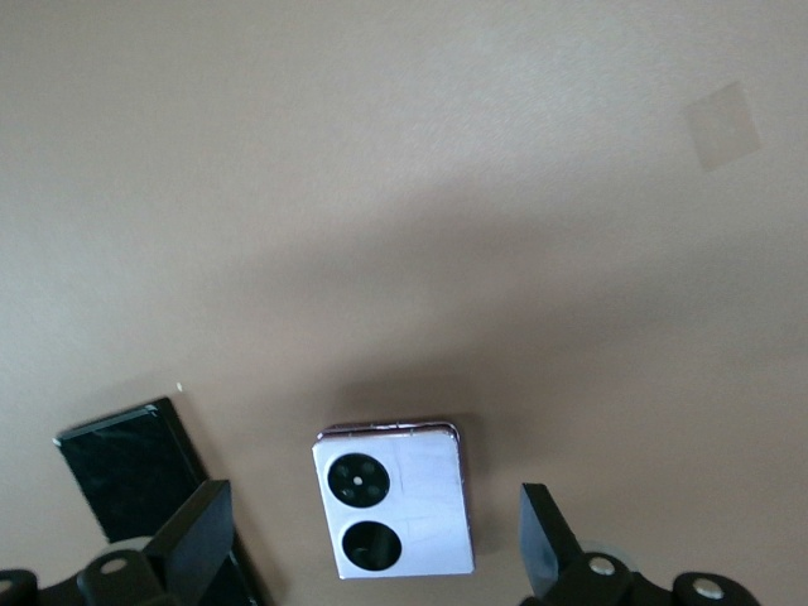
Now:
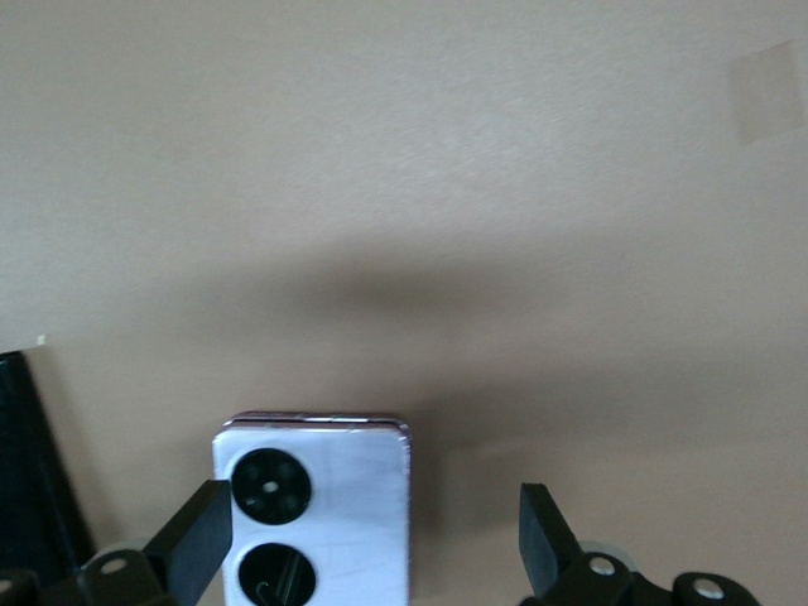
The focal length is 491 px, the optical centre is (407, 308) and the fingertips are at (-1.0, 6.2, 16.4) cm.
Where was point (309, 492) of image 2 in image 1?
[387, 482]
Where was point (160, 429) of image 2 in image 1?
[273, 445]
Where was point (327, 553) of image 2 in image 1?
[406, 526]
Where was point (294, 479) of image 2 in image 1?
[375, 473]
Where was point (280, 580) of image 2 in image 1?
[373, 546]
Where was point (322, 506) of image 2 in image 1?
[398, 492]
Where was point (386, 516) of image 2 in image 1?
[447, 496]
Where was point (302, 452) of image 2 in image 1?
[378, 453]
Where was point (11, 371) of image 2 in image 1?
[165, 413]
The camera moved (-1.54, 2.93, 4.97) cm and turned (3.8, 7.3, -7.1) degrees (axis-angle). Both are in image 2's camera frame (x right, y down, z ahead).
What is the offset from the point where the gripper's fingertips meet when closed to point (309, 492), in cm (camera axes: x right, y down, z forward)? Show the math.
Same point in image 1: (387, 482)
Lens distortion: small
With the camera's turn undone = (387, 482) rotated by (-3.8, -7.3, 7.1) degrees = (298, 515)
Parallax in y = 515 − 492 = 23 px
Pixels from centre = 515 − 308 = 207 px
Depth = (focal length × move down − pixels from centre × move ahead) / parallax = (491 × 2.93 − 207 × 4.97) / 23 = (1438.63 − 1028.79) / 23 = 409.84 / 23 = 17.8 cm
Right of the camera = (x − centre x) × depth / focal length = (309 − 407) × 17.8 / 491 = -3.6 cm
Down from the camera = (y − centre y) × depth / focal length = (492 − 308) × 17.8 / 491 = 6.7 cm
Offset = (right, down, depth) − fingertips = (-3.6, 6.7, 17.8) − (-1.0, 6.2, 16.4) = (-2.6, 0.5, 1.4) cm
Between the fingers? maybe
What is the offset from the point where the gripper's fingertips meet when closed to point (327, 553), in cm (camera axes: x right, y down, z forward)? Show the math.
Same point in image 1: (406, 526)
Lens distortion: small
With the camera's turn undone = (406, 526) rotated by (-3.8, -7.3, 7.1) degrees = (312, 563)
Parallax in x = 312 − 327 = -15 px
Pixels from centre = 312 − 407 = -95 px
Depth = (focal length × move right − pixels from centre × move ahead) / parallax = (491 × (-1.54) − (-95) × 4.97) / (-15) = (-756.14 − (-472.15)) / (-15) = -283.99 / (-15) = 18.9 cm
Right of the camera = (x − centre x) × depth / focal length = (327 − 407) × 18.9 / 491 = -3.1 cm
Down from the camera = (y − centre y) × depth / focal length = (553 − 308) × 18.9 / 491 = 9.4 cm
Offset = (right, down, depth) − fingertips = (-3.1, 9.4, 18.9) − (-1.0, 6.2, 16.4) = (-2.1, 3.2, 2.5) cm
Between the fingers? no
